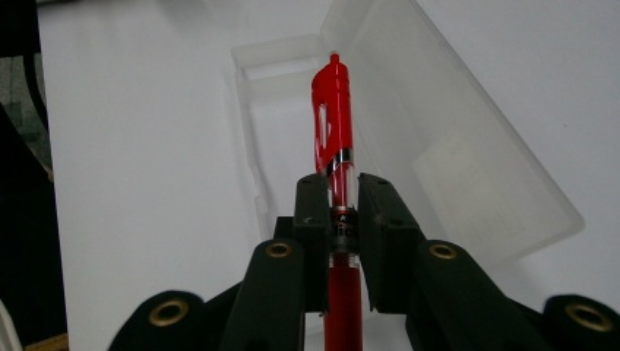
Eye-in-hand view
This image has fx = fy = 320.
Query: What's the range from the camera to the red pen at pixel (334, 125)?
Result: 10.9 cm
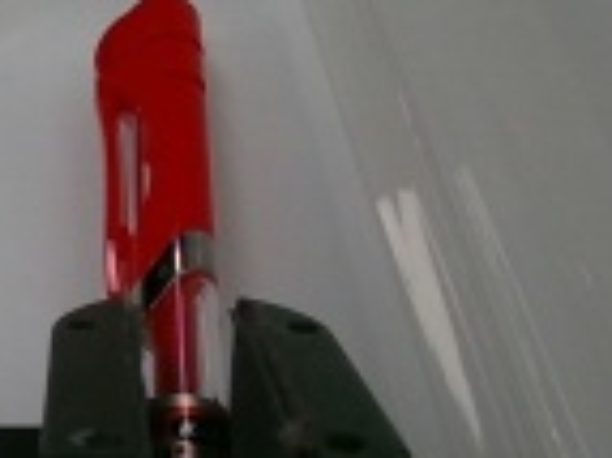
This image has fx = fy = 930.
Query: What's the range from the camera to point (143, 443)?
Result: 7.3 cm
